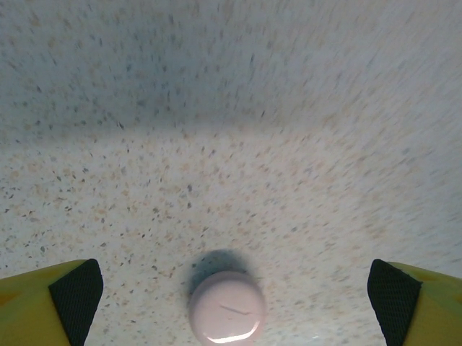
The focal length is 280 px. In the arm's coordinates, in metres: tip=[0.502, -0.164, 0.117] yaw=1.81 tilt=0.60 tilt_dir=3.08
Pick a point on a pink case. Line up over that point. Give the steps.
Pink case: at (225, 307)
Where the gripper would land: (206, 237)
Error right in the picture ≈ 0.010 m
Error up in the picture ≈ -0.039 m
Picture right, in the arm's axes = (cos(yaw), sin(yaw)) = (cos(1.81), sin(1.81)) = (-0.237, 0.972)
Picture up, in the arm's axes = (-sin(yaw), cos(yaw)) = (-0.972, -0.237)
Move = error right × picture right + error up × picture up = 0.010 × (-0.237, 0.972) + (-0.039) × (-0.972, -0.237) = (0.036, 0.019) m
Target = tip + move = (0.502, -0.164) + (0.036, 0.019) = (0.538, -0.145) m
Length of the move = √(0.036² + 0.019²) = 0.041 m
Already lined up (within 0.02 m)? 0.041 ≥ 0.02, so no
